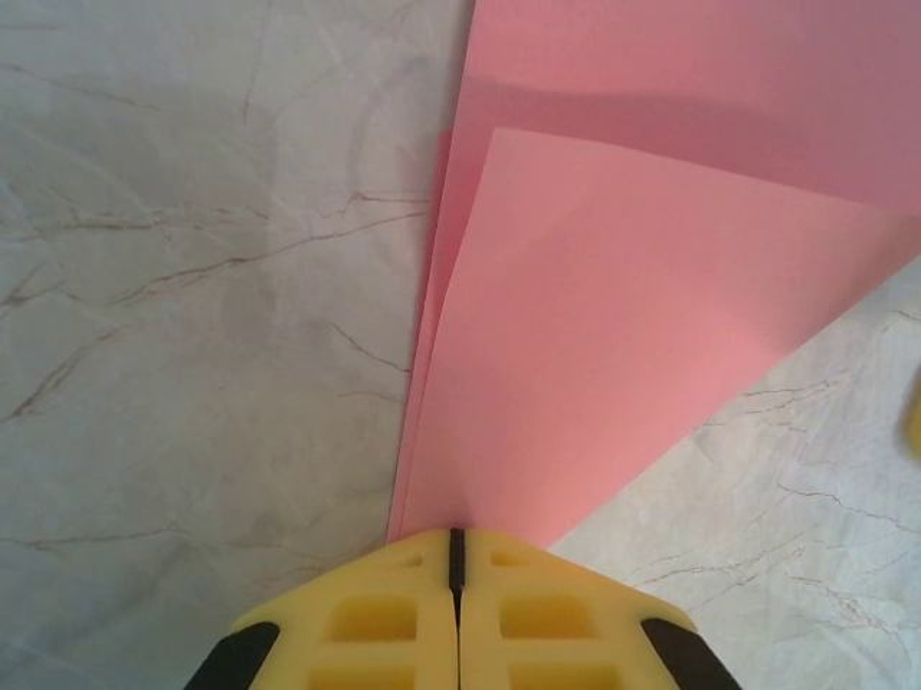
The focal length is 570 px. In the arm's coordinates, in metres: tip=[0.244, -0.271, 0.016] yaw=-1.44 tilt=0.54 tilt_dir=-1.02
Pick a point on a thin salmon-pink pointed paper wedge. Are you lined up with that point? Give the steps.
Thin salmon-pink pointed paper wedge: pixel (628, 288)
Going straight down, the gripper lands at: (451, 554)
Error right in the picture ≈ 0.033 m
Error up in the picture ≈ 0.042 m
Picture right, in the arm's axes = (cos(yaw), sin(yaw)) = (cos(-1.44), sin(-1.44)) = (0.130, -0.991)
Picture up, in the arm's axes = (-sin(yaw), cos(yaw)) = (0.991, 0.130)
Move = error right × picture right + error up × picture up = 0.033 × (0.130, -0.991) + 0.042 × (0.991, 0.130) = (0.046, -0.027) m
New position = tip + move = (0.244, -0.271) + (0.046, -0.027) = (0.290, -0.298) m
Length of the move = √(0.046² + (-0.027)²) = 0.053 m
Lined up (within 0.02 m)? 0.053 ≥ 0.02, so no
